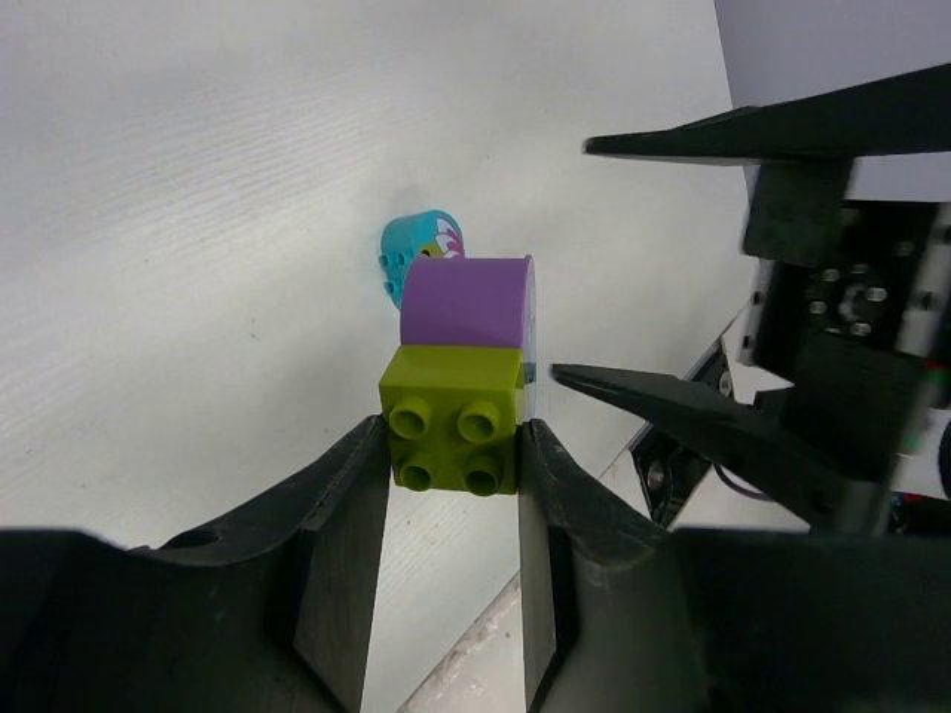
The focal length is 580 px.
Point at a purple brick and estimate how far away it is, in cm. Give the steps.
Pixel: (470, 300)
Edge pixels: (403, 307), (531, 307)
Size in the image = 531 - 403 = 128 px
Actual size ≈ 3.2 cm
Distance from the camera = focal length * actual size / size in the image = 580 * 3.2 / 128 = 14.5 cm
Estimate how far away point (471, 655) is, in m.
0.420
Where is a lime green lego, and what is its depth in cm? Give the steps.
Pixel: (453, 412)
Edge pixels: (451, 346), (451, 489)
Size in the image = 489 - 346 = 143 px
Actual size ≈ 3.5 cm
Distance from the camera = focal length * actual size / size in the image = 580 * 3.5 / 143 = 14.2 cm
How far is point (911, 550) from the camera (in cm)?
3.4
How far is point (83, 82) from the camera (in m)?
0.241
